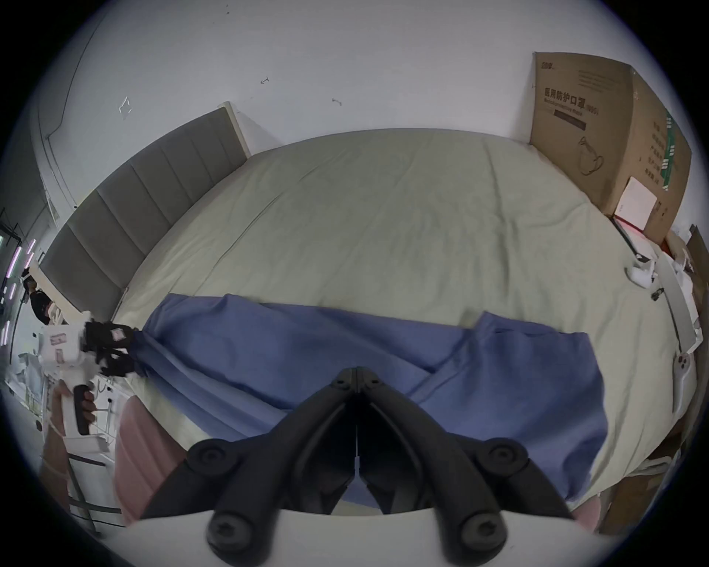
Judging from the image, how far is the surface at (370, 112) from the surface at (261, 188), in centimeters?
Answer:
63.6 cm
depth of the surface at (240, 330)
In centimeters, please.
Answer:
24.1 cm
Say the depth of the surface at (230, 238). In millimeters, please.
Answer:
402 mm
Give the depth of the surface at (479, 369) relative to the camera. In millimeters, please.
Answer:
165 mm
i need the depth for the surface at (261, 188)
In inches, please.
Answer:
21.4 in
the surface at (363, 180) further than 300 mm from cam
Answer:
Yes
